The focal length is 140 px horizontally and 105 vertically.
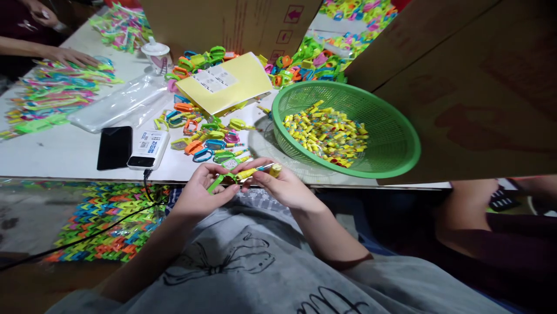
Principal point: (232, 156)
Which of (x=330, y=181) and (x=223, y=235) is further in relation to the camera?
(x=330, y=181)

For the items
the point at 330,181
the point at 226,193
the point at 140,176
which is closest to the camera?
the point at 226,193

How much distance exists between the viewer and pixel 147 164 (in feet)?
1.106

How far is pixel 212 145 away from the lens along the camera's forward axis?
38.4cm

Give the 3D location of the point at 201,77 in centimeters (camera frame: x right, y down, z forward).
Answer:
(-10.5, -35.8, 46.5)

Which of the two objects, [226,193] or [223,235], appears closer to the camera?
[226,193]

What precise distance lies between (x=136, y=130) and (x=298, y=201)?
47.7cm

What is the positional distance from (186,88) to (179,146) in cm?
30.9

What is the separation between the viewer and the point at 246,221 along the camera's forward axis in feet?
1.156

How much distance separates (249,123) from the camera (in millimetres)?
456

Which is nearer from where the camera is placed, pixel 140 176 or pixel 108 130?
pixel 140 176

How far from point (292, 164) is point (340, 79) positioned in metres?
0.518

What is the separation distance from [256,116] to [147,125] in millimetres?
358

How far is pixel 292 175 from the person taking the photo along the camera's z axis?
0.196 metres

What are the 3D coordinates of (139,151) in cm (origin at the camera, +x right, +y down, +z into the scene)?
(-23.7, -1.9, 35.0)

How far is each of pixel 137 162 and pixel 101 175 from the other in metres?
0.106

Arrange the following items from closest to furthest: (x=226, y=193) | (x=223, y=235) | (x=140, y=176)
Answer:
(x=226, y=193) < (x=223, y=235) < (x=140, y=176)

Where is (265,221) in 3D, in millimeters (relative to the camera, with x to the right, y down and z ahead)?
(90, 229, 366)

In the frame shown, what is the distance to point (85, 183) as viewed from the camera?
0.748 metres

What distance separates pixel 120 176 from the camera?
0.350 metres

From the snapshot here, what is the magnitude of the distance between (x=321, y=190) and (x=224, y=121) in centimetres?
91.5

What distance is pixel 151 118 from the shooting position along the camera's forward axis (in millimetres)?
430

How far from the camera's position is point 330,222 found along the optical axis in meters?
0.210
